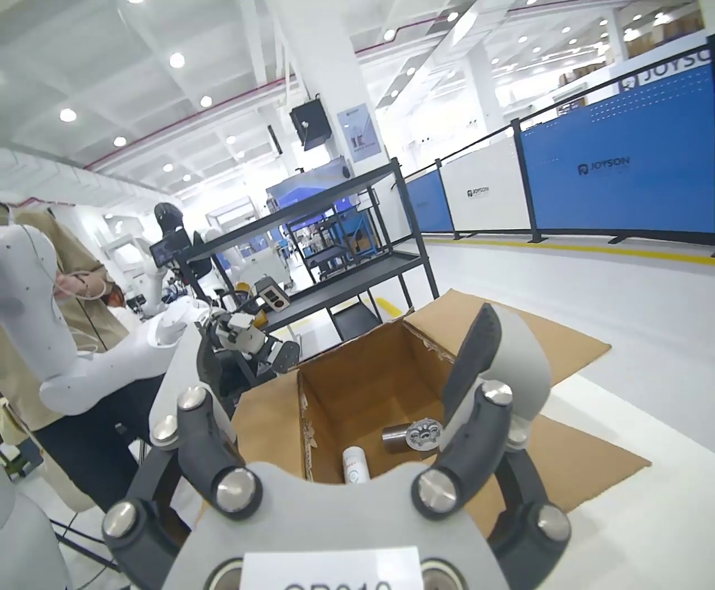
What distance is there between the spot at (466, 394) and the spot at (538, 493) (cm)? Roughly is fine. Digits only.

3

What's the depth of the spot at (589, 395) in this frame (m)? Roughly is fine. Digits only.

0.38

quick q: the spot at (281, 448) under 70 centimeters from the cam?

yes

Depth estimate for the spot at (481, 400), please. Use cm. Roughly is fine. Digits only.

7

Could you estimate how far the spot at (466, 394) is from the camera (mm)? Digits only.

77

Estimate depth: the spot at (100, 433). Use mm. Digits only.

707

